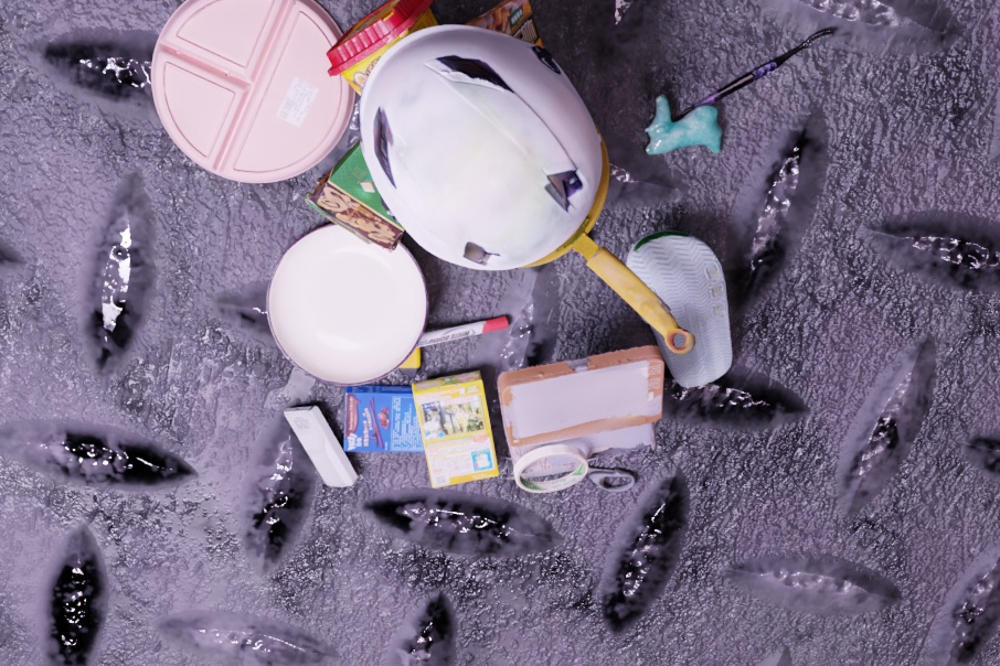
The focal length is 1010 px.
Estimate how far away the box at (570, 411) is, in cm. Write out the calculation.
Opposite edges: (501, 418), (663, 393)
Actual size ≈ 19.0 cm
Size in pixels = sqrt((663 - 501)^2 + (418 - 393)^2) = 164 px
Distance = focal length * actual size / size in pixels = 1010 * 19.0 / 164 = 117.0 cm
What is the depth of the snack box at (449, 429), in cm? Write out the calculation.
Opposite edges: (444, 376), (466, 482)
Actual size ≈ 13.6 cm
Size in pixels = sqrt((466 - 444)^2 + (482 - 376)^2) = 108 px
Distance = focal length * actual size / size in pixels = 1010 * 13.6 / 108 = 127.2 cm
